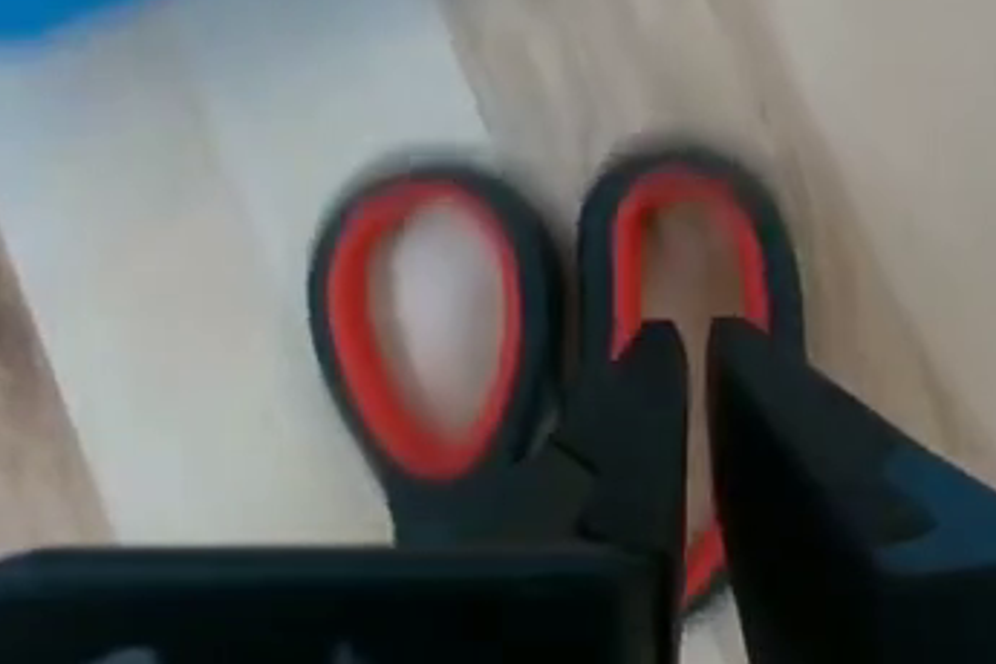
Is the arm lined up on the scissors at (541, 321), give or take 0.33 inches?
no
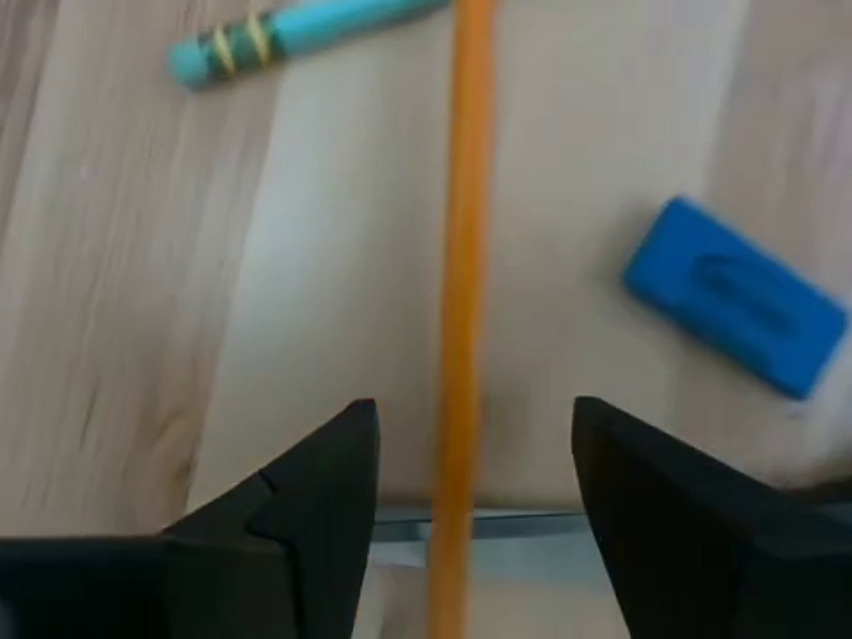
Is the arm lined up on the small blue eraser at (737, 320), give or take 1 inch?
no
